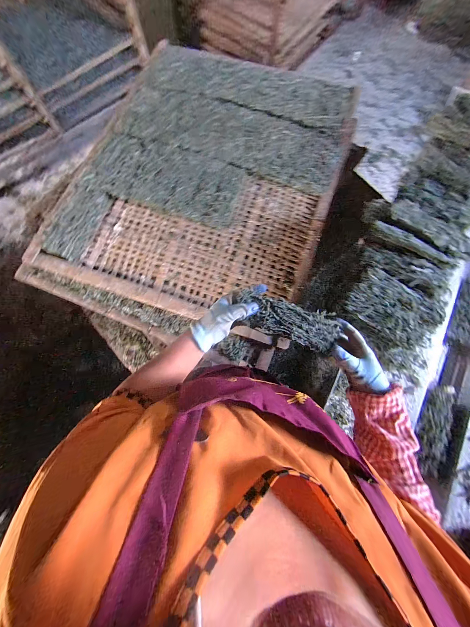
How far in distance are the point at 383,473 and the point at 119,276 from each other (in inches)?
28.78

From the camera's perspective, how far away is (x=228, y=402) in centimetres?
27.3

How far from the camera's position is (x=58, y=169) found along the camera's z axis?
6.395ft

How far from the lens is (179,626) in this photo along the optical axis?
0.358 feet

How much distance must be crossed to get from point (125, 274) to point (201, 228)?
25.5 cm

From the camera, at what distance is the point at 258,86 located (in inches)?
30.28

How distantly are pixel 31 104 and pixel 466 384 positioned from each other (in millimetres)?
2892

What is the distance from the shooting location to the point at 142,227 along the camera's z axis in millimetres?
646

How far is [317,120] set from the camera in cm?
74.0

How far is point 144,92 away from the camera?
0.770m

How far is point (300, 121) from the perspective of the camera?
0.739 meters

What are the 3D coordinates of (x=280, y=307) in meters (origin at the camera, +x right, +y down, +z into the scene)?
(0.087, -0.011, 0.420)

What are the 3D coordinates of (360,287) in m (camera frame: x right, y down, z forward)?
(0.299, -0.061, 0.523)

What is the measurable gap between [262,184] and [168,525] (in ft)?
2.552

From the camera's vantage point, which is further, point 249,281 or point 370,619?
point 249,281

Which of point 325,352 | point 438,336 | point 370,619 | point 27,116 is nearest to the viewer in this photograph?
point 370,619

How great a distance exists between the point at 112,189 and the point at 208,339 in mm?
584

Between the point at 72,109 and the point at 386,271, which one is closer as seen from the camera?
the point at 386,271

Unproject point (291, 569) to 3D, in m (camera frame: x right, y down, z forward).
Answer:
(0.038, 0.175, 0.150)

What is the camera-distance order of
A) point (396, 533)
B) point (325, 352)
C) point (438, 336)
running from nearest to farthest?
1. point (396, 533)
2. point (325, 352)
3. point (438, 336)

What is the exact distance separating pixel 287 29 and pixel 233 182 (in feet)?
7.170

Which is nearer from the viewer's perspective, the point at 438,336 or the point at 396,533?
the point at 396,533

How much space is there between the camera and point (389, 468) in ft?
1.178
